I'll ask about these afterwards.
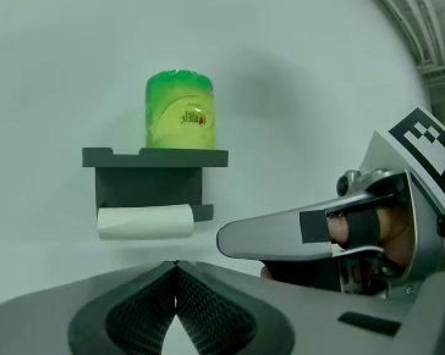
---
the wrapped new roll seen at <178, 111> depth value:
8 in.
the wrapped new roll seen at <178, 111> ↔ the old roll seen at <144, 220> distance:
5 in.
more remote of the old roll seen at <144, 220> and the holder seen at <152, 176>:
The holder.
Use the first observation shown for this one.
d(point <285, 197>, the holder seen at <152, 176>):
11 in.
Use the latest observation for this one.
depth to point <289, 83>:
15 in.
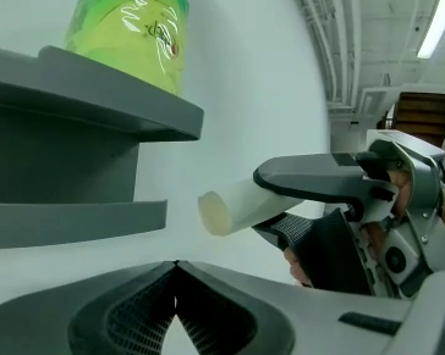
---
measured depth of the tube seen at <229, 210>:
5 in.
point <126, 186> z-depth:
7 in.
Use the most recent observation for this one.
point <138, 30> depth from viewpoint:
3 in.
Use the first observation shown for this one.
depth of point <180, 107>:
8 in.
